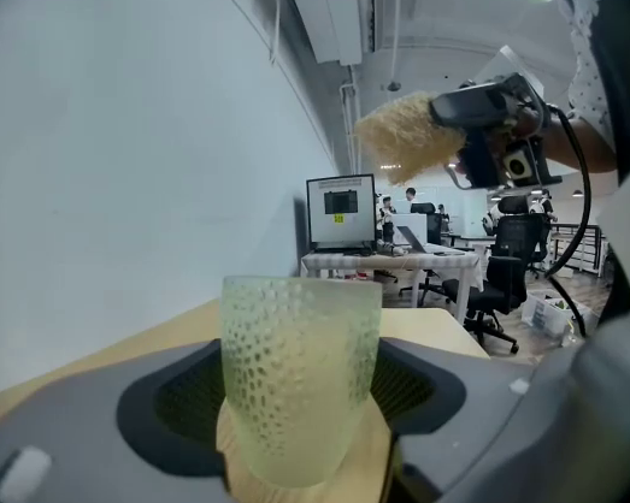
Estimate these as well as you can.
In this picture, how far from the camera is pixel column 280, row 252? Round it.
95 cm
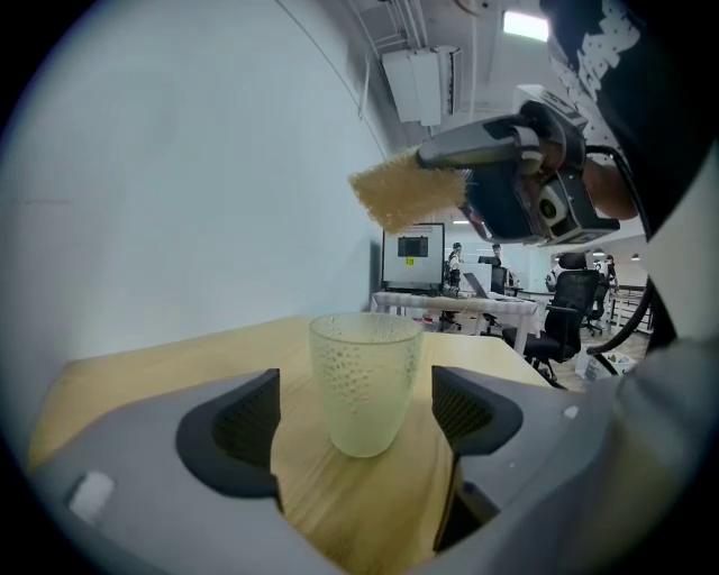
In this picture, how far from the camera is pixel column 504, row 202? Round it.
12 cm
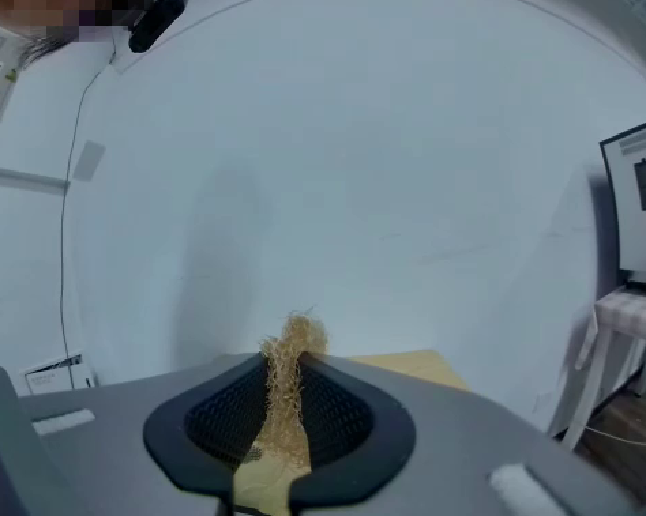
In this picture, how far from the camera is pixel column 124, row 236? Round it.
54 cm
